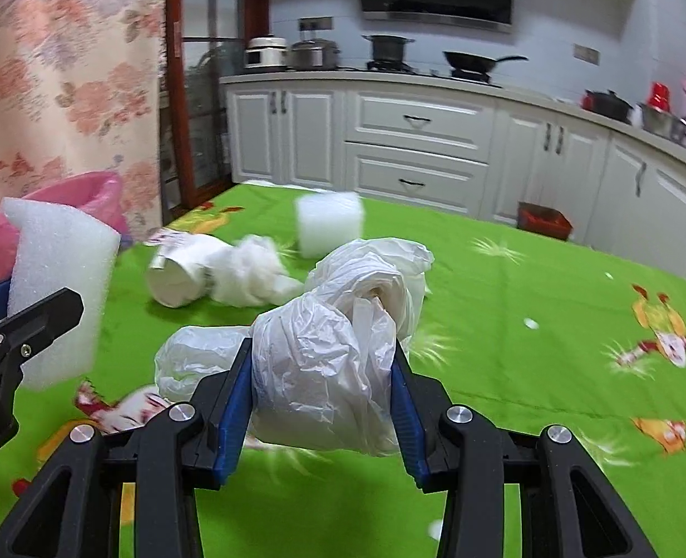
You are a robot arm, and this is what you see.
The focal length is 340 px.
How far off is the paper cup @ column 184, row 275 from the spot at pixel column 362, row 172?
About 62.9 inches.

Find the depth of the crumpled plastic bag @ column 329, row 353.
About 3.8 inches.

